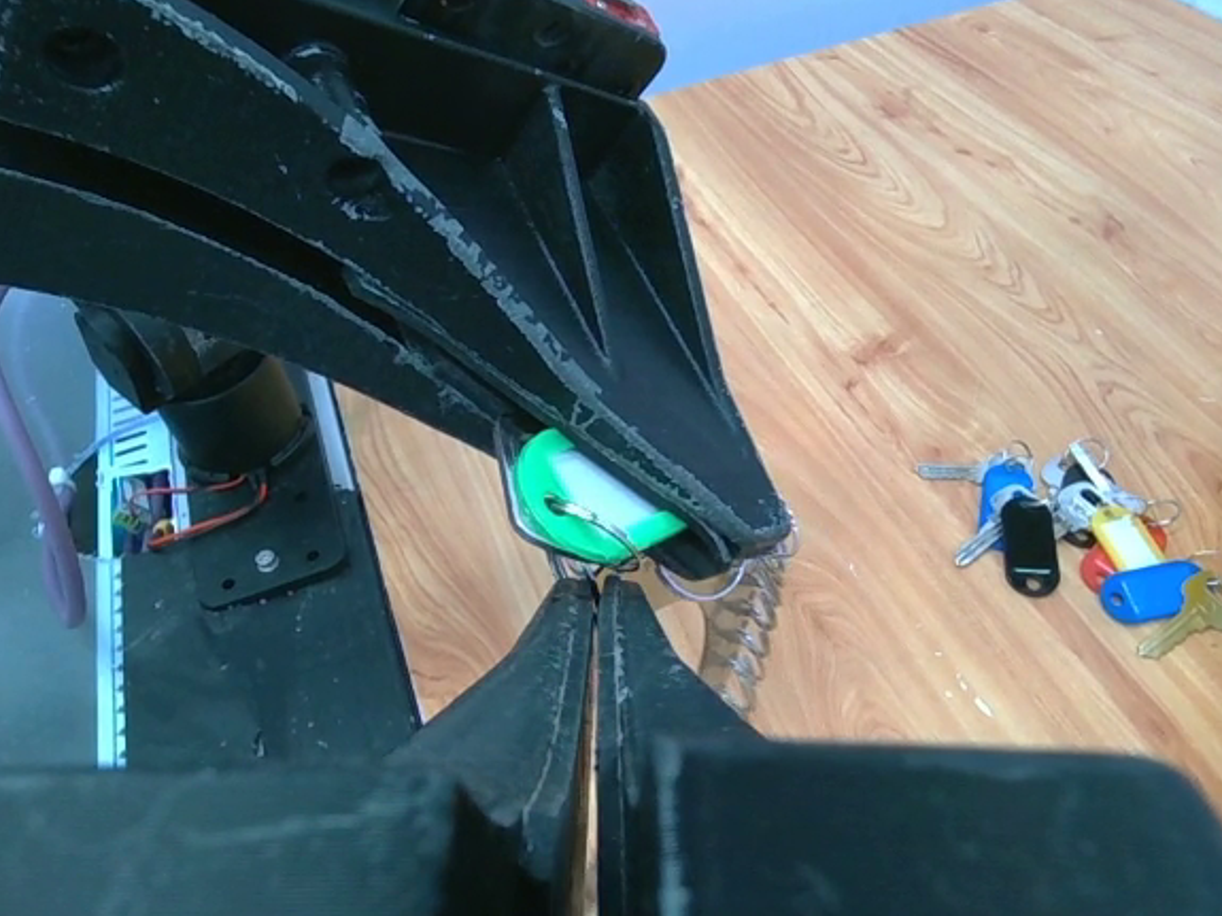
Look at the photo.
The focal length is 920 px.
Let's figure out how wide the tag is. (Unit: centimeters)
Answer: 1.4
What is the distance between the camera and the tag (centimeters)?
Answer: 13.9
Measure longest side of the tag. (Unit: centimeters)
Answer: 2.4
